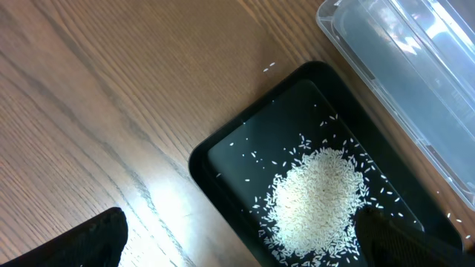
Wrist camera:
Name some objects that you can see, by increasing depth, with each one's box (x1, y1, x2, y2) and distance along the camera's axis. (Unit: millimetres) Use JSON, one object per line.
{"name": "black plastic tray", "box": [189, 62, 463, 266], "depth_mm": 289}
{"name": "clear plastic container", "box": [317, 0, 475, 211], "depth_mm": 291}

